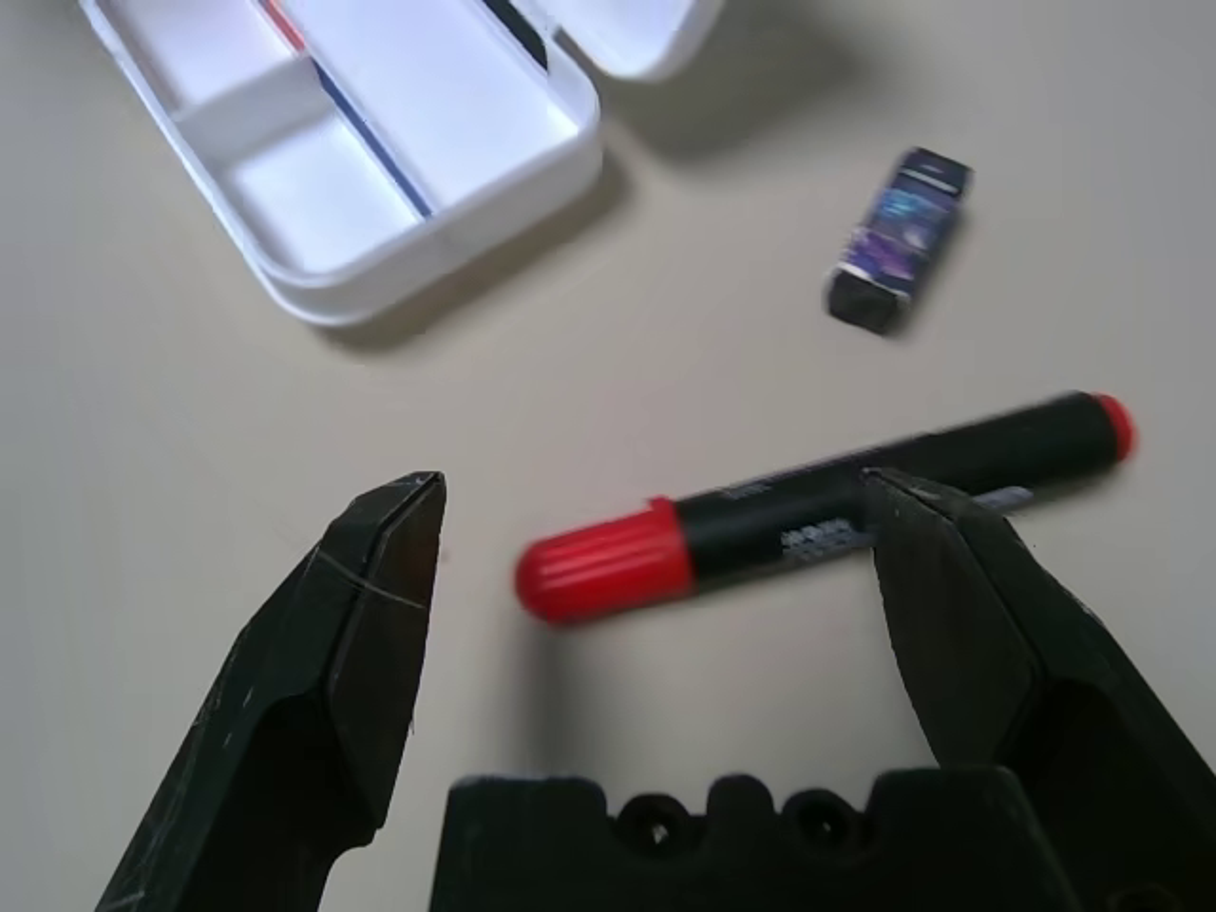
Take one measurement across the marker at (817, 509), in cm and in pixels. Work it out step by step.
Actual size ≈ 12.5 cm
Opposite edges: (518, 586), (1133, 430)
Apparent size = √((1133 − 518)² + (586 − 430)²) = 634 px
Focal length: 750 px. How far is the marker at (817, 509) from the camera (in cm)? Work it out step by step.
Depth = focal length × actual size ÷ apparent size = 750 × 12.5 ÷ 634 = 14.8 cm
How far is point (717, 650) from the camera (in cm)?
14.6
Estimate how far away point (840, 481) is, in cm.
14.3
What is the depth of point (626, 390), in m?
0.167
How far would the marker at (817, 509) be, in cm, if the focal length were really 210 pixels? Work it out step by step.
Depth = focal length × actual size ÷ apparent size = 210 × 12.5 ÷ 634 = 4.1 cm
